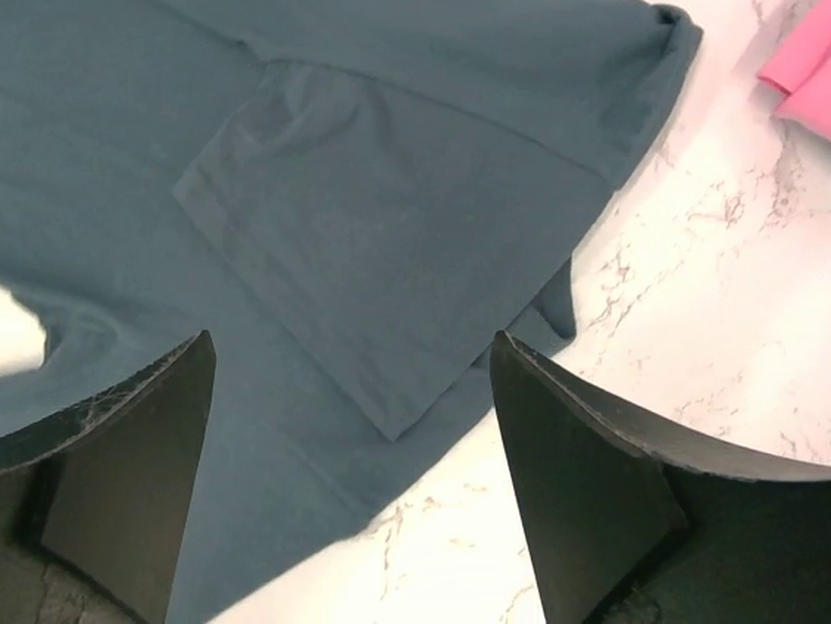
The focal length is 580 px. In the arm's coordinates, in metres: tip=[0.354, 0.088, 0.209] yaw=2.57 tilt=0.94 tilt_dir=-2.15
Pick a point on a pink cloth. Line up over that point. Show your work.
Pink cloth: pixel (796, 71)
Where the gripper would land: (346, 331)
Error right in the image: about 0.241 m
Error up in the image: about 0.139 m
Image right, in the arm's axes = (cos(yaw), sin(yaw)) = (cos(2.57), sin(2.57)) = (-0.841, 0.541)
Image up, in the arm's axes = (-sin(yaw), cos(yaw)) = (-0.541, -0.841)
Move = error right * image right + error up * image up = 0.241 * (-0.841, 0.541) + 0.139 * (-0.541, -0.841) = (-0.278, 0.013) m
Goal = tip + move = (0.354, 0.088) + (-0.278, 0.013) = (0.076, 0.101) m
Distance to move = sqrt((-0.278)^2 + 0.013^2) = 0.278 m
Lined up before the move (within 0.02 m)? 0.278 >= 0.02, so no
